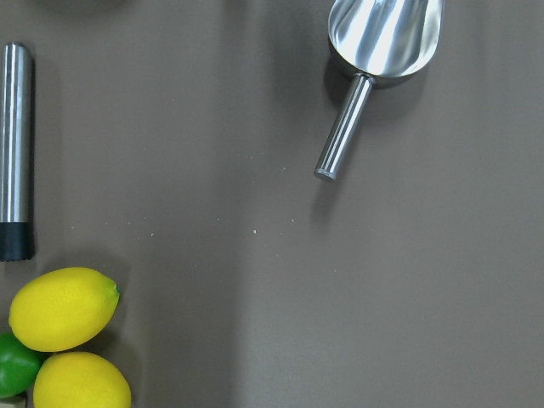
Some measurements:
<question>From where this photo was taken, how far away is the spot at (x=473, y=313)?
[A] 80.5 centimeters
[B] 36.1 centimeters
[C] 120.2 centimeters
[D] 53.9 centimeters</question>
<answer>[B]</answer>
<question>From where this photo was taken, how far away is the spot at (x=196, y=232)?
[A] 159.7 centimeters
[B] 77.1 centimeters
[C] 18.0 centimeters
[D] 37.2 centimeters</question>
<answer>[D]</answer>
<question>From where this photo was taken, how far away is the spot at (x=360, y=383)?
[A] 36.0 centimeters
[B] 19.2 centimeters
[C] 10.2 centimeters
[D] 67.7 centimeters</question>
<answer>[A]</answer>
